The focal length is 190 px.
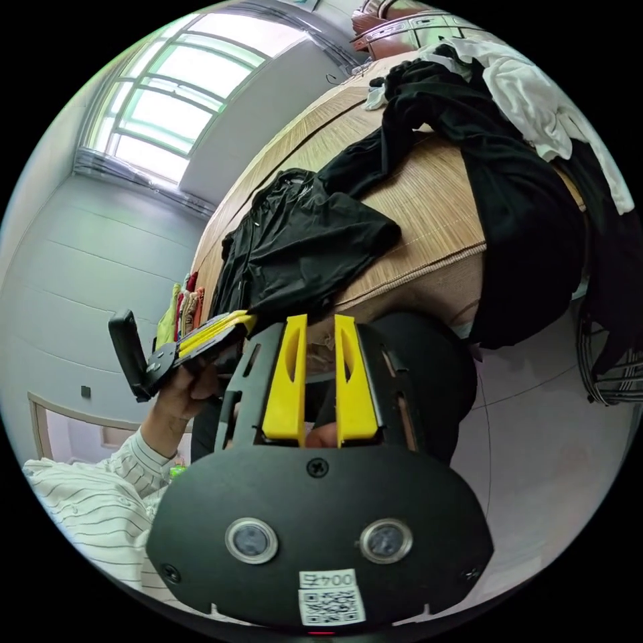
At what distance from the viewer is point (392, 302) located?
215 mm

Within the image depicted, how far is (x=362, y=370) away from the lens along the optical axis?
81 mm

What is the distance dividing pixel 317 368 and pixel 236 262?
0.40m

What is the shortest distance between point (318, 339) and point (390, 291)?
14.0 centimetres

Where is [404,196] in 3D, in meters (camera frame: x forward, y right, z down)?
(0.204, 0.111, -0.179)

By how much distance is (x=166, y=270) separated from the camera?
171.4 cm

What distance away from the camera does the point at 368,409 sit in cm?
6.6

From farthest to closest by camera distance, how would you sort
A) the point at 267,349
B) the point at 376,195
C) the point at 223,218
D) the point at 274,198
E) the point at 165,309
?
the point at 165,309 > the point at 223,218 > the point at 274,198 > the point at 376,195 > the point at 267,349

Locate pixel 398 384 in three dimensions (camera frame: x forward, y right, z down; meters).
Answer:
(0.075, 0.033, 0.024)

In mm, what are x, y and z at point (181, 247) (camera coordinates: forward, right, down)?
(1907, -1878, -1061)

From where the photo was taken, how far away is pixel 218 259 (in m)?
0.78

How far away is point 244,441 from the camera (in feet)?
0.18

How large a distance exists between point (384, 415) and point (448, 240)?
0.19m

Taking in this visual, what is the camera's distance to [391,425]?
0.197 feet

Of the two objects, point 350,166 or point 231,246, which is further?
point 231,246

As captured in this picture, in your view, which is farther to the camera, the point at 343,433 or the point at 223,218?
the point at 223,218

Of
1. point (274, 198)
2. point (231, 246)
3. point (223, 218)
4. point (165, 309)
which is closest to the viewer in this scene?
point (274, 198)

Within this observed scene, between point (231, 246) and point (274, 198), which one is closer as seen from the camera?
point (274, 198)

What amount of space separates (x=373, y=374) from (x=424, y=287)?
0.15 meters

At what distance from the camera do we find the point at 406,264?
0.19 m

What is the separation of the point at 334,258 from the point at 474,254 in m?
0.18

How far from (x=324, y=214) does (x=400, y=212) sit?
0.14 meters

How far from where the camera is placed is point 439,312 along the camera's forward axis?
0.22 m
